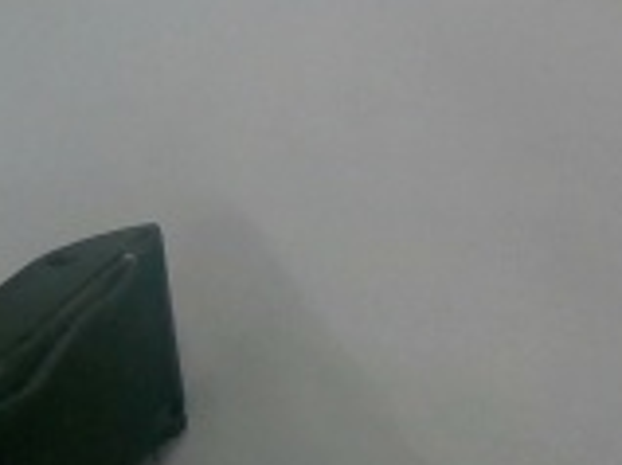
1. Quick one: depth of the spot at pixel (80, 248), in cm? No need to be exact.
The spot at pixel (80, 248) sits about 9cm away.
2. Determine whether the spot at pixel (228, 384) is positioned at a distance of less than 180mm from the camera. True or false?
true
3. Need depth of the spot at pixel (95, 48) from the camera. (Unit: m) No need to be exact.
0.13m.
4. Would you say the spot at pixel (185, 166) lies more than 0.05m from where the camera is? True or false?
true
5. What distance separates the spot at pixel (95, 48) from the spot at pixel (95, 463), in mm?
Approximately 70mm.
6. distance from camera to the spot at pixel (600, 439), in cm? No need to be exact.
Maybe 9cm.
